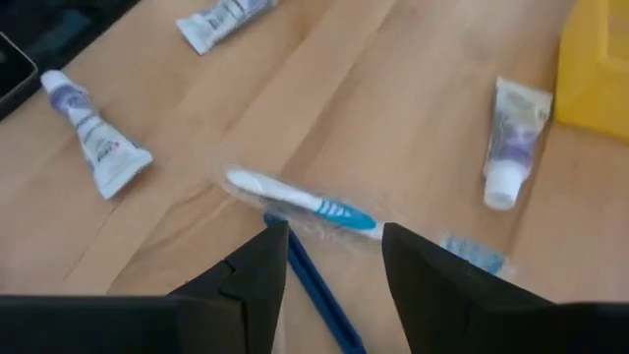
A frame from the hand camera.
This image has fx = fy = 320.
My camera shows the dark blue razor at x=319, y=288; should I move up or down in this frame to point straight at it? Shift down, then it points at the dark blue razor at x=319, y=288.
you're the gripper. is the wrapped white-and-blue toothbrush at x=306, y=205 less than 3 centimeters from your fingertips? no
Project the fingertip-to-dark blue razor at x=319, y=288 vector onto the approach axis: how long is it? Round it. Approx. 4 centimeters.
